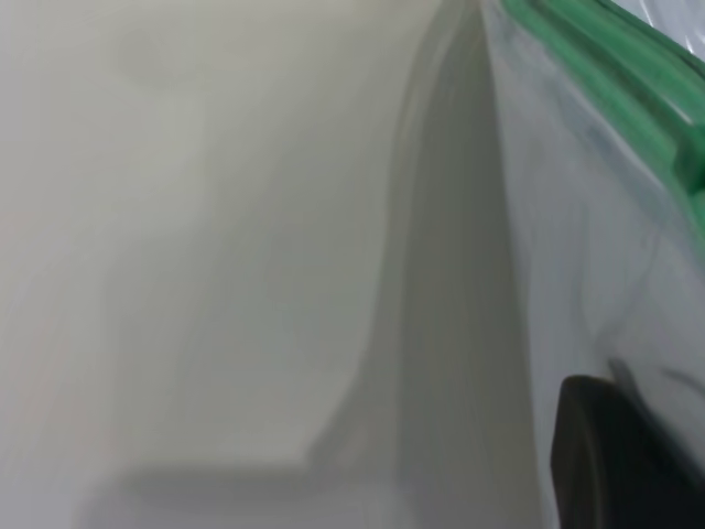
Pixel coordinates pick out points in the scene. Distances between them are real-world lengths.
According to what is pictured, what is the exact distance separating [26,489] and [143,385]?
0.155ft

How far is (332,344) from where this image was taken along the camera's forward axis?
0.826 ft

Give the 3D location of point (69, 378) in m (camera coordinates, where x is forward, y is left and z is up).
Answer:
(0.232, 0.099, -0.036)

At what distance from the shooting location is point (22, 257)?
242 mm

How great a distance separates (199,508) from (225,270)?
0.08 metres

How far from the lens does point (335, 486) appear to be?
235mm

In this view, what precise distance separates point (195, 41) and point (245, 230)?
0.285ft

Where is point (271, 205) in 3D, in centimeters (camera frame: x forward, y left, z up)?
(26.5, 3.5, 2.6)

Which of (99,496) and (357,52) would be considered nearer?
(99,496)

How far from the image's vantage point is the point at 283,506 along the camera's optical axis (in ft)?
0.75

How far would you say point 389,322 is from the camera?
0.848 feet

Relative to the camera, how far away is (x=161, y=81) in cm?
27.4

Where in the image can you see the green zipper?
[616,76]

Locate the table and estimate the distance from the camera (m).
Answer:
(220,220), 0.259 m

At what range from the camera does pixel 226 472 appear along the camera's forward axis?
0.23m

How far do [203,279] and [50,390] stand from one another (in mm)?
63

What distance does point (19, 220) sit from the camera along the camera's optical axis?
0.808 feet

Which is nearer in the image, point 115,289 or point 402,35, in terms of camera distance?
point 115,289

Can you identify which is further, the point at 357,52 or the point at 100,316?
the point at 357,52
